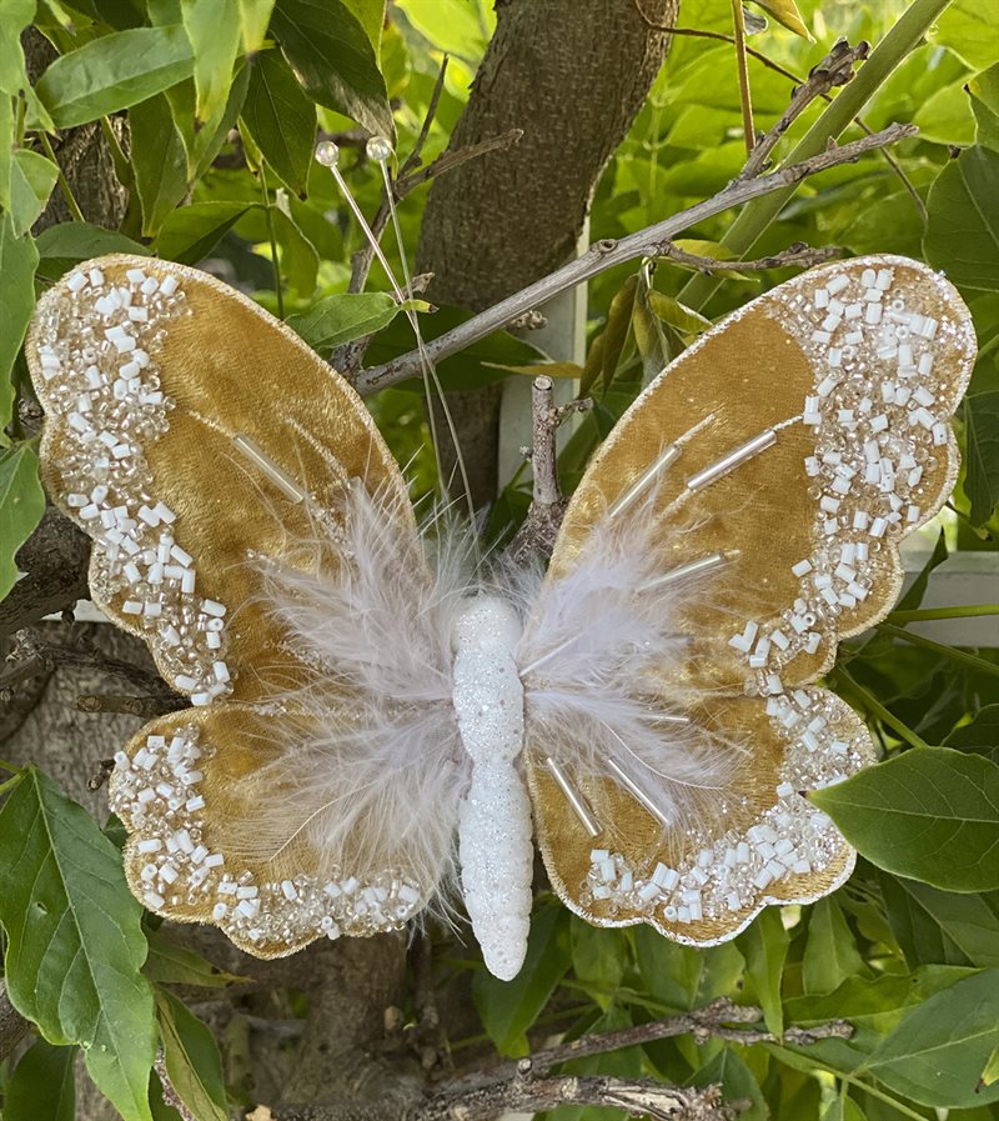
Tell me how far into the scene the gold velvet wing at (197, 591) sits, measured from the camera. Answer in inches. 12.7
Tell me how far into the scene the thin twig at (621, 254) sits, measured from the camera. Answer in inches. 12.5
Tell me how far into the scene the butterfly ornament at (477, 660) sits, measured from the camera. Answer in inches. 12.9
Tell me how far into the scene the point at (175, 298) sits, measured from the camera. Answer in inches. 12.1
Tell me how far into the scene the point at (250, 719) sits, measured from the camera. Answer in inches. 13.1
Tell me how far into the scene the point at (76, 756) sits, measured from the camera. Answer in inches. 16.4
